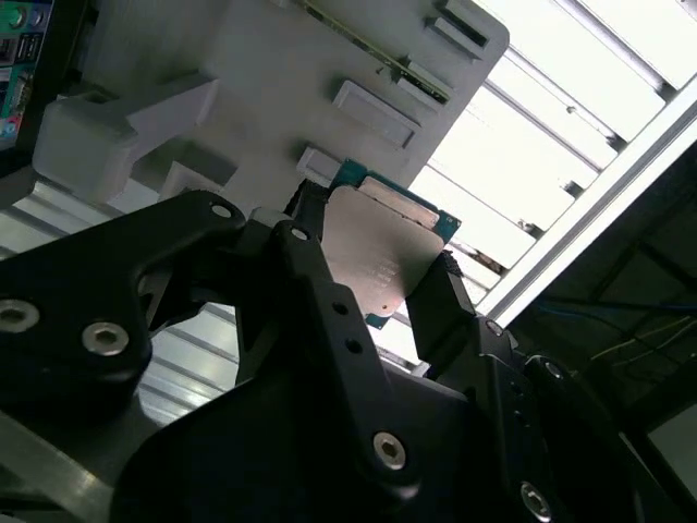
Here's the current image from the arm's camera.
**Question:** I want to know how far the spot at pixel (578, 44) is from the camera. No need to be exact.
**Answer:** roughly 26 centimetres

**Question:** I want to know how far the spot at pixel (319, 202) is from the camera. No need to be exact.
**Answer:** roughly 14 centimetres

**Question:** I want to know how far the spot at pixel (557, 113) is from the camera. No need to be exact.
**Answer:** roughly 28 centimetres

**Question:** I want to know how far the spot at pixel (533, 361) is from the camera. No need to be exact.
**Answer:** roughly 12 centimetres

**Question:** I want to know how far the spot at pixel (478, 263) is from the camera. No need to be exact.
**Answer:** roughly 34 centimetres

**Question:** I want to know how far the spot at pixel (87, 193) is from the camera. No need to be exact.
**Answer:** roughly 16 centimetres

